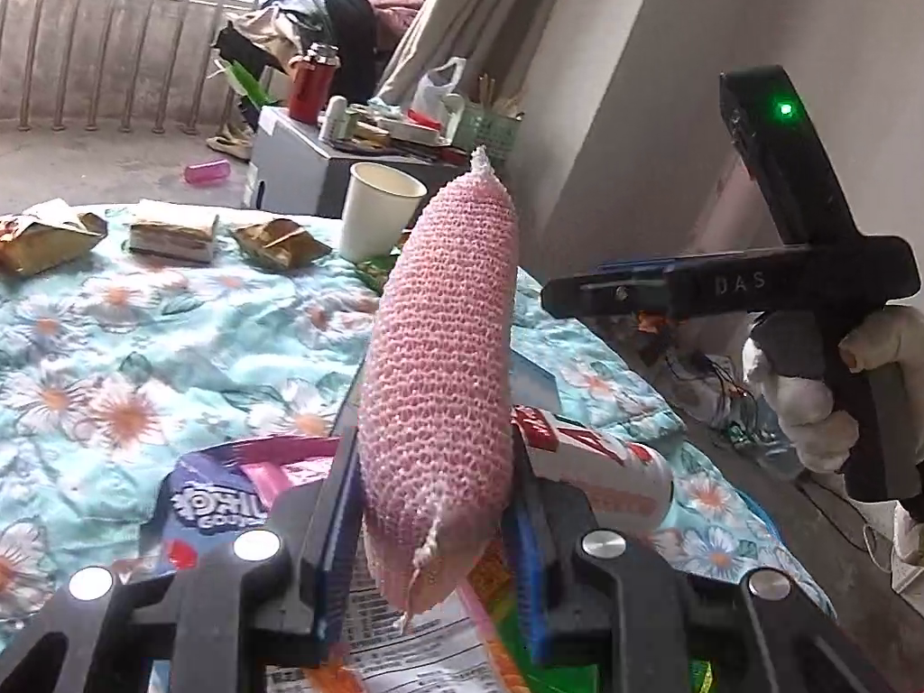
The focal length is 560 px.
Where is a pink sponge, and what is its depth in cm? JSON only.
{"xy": [437, 370], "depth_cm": 11.0}
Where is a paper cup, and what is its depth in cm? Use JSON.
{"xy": [382, 198], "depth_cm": 48.7}
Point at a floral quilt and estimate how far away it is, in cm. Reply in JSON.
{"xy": [60, 390], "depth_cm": 27.1}
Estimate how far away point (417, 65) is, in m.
1.426
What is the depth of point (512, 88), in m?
1.560
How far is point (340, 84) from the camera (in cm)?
146.7
